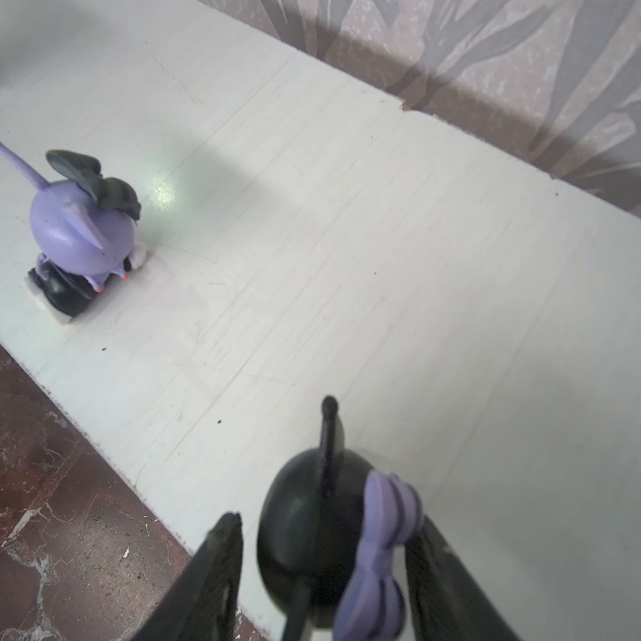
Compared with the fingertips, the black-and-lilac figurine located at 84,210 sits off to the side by 7.8 cm to the left.
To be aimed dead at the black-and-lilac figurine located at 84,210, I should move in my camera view up.
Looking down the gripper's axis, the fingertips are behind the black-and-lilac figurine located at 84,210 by 6.5 cm.
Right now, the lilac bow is 2.4 cm from the gripper tips.
